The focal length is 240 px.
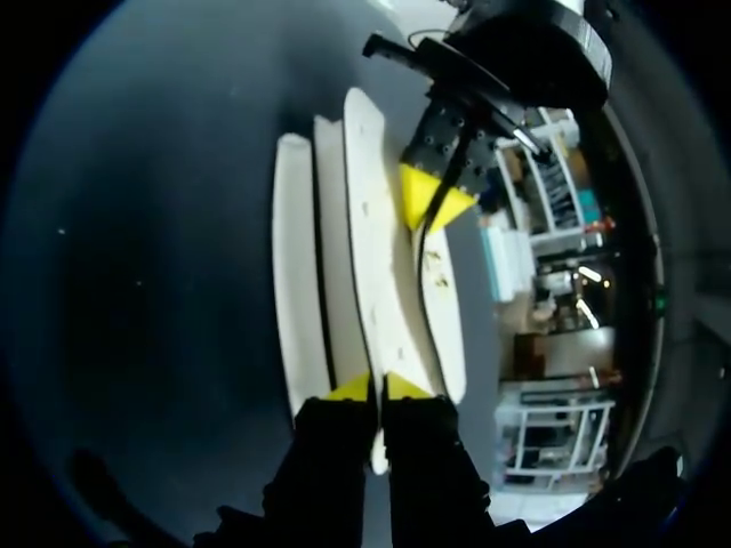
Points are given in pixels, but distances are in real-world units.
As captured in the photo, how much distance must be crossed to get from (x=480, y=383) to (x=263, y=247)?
0.384 meters

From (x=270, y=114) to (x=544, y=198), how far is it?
271.8 centimetres

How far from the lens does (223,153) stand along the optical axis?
3.97 inches

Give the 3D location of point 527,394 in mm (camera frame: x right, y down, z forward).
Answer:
(1858, 1369, 2342)

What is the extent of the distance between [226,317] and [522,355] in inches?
166.81

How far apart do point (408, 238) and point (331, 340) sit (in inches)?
3.13

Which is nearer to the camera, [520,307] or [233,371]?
[233,371]

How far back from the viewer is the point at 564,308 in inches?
115.58

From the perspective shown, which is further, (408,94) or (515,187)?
(515,187)

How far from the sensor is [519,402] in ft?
7.810

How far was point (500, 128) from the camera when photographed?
0.114 m

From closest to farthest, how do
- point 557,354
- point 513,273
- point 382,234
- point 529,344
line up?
point 382,234 < point 513,273 < point 557,354 < point 529,344

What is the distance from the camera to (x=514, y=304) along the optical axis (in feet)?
11.335

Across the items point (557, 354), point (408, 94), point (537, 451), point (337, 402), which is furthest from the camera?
point (557, 354)

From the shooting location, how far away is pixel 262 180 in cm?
12.1

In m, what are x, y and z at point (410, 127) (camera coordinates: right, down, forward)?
(0.049, -0.223, 0.293)

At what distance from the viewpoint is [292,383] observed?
0.118 m

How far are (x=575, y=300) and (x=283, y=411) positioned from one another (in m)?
4.100

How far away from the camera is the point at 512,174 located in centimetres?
223.5

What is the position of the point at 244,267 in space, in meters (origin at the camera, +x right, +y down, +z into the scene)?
(-0.066, -0.008, 0.109)

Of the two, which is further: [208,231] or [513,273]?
[513,273]

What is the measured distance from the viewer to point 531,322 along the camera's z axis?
10.988 ft

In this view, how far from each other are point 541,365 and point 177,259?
4308 mm
